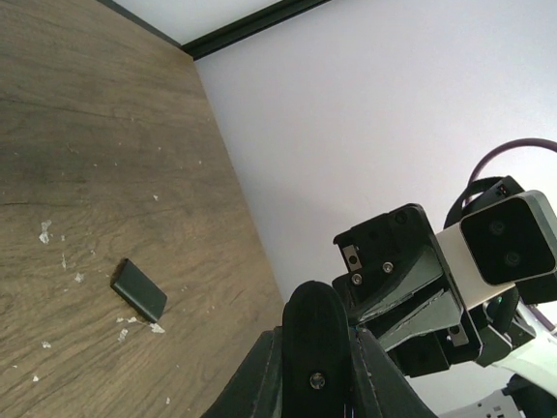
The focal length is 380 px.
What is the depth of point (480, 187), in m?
0.30
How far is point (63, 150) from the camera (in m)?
0.35
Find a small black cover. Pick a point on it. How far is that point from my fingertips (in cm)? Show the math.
Where the fingertips would meet: at (315, 352), depth ≈ 9.5 cm
Small black cover: at (130, 283), depth ≈ 37.0 cm
Forward = object depth − fingertip depth = 37.0 − 9.5 = 27.5 cm
Right of the fingertips ≈ -18.1 cm
Down from the fingertips ≈ 3.3 cm
Straight-line distance = √(forward² + right² + down²) = √(27.5² + (-18.1)² + 3.3²) = 33.1 cm
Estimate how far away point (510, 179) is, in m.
0.28
